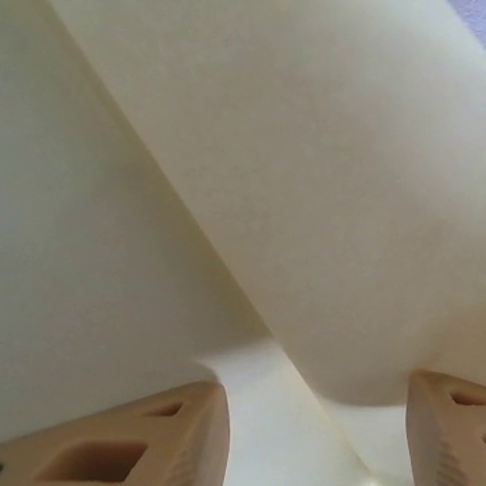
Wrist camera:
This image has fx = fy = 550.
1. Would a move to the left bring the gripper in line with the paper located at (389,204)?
No
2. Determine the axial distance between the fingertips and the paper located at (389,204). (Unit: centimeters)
Approx. 1.7 cm
